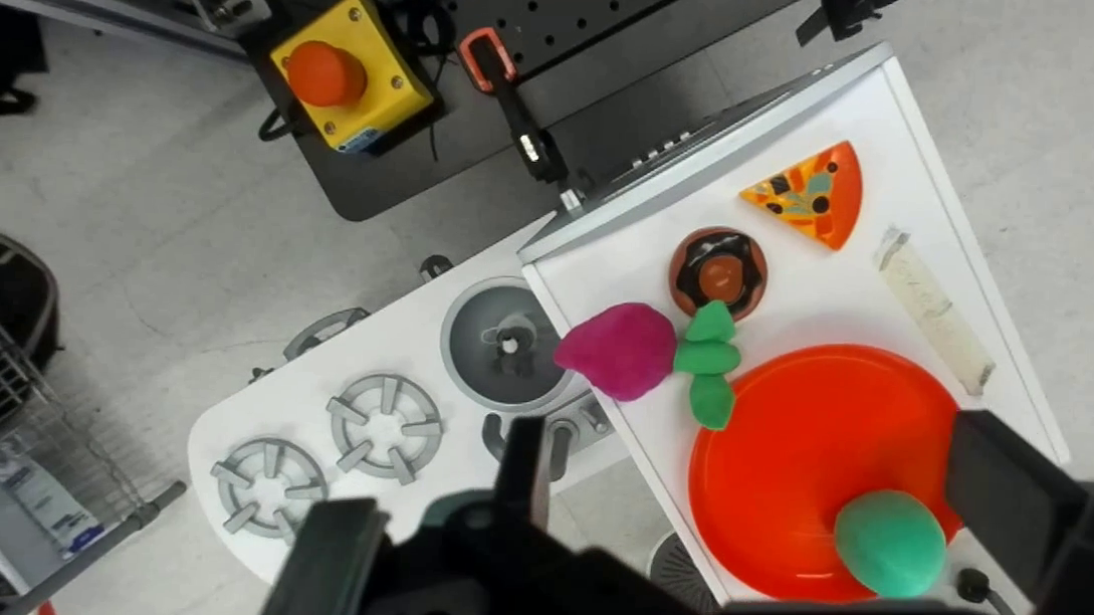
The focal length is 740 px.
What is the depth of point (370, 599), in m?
0.099
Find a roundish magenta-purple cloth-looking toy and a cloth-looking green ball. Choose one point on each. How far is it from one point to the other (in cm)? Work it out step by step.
Roundish magenta-purple cloth-looking toy: pixel (624, 351), depth ≈ 43.2 cm
Cloth-looking green ball: pixel (889, 543), depth ≈ 44.5 cm
Difference in the image plane ≈ 19.8 cm
Depth difference = 44.5 − 43.2 = 1.3 cm
Total distance = √(difference in the image plane² + depth difference²) = √(19.8² + 1.3²) = 19.8 cm
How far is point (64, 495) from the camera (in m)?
1.263
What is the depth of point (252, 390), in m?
0.885
